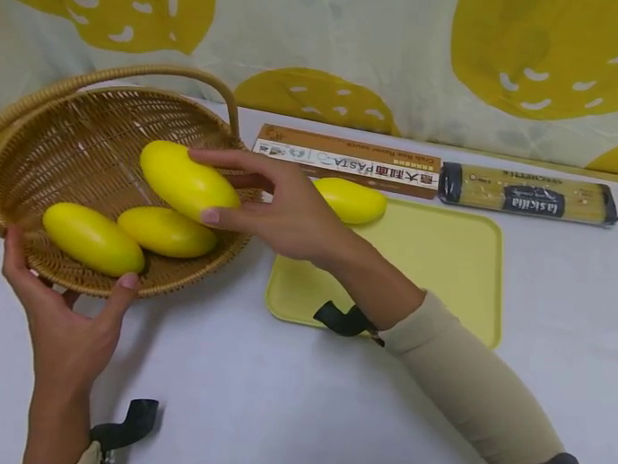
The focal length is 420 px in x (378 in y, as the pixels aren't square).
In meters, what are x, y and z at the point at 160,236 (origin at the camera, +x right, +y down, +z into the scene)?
(-0.177, 0.004, 0.537)

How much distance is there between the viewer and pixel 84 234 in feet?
1.626

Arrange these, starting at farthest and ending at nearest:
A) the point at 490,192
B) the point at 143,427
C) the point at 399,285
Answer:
the point at 490,192 → the point at 143,427 → the point at 399,285

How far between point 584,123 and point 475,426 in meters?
0.490

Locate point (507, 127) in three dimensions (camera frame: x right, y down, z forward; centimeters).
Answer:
(30.6, -17.8, 60.7)

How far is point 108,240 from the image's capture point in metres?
0.500

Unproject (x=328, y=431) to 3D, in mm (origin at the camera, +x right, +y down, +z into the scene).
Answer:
(22, 235, 467)

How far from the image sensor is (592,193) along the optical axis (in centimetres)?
59.2

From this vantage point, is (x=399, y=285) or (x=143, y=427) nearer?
(x=399, y=285)

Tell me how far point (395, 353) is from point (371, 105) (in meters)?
0.426

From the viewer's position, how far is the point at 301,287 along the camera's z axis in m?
0.543

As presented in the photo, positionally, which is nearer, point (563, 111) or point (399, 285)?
point (399, 285)

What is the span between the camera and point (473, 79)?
538mm

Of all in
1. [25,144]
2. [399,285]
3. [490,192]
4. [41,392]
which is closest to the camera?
[399,285]

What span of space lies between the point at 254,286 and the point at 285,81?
0.332 meters

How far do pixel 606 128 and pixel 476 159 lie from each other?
0.632 ft

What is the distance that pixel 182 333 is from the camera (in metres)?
0.543

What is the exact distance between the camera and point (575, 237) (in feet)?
1.904

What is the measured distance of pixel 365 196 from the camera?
581mm

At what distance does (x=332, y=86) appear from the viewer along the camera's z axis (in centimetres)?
61.1

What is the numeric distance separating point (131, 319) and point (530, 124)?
0.624m

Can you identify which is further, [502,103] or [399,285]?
[502,103]

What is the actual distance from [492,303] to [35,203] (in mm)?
578
